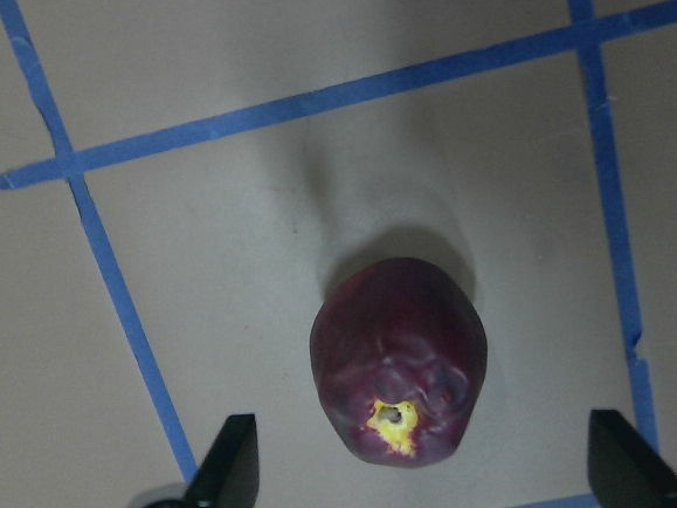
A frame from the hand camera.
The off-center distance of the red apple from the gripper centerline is 5 mm to the left.
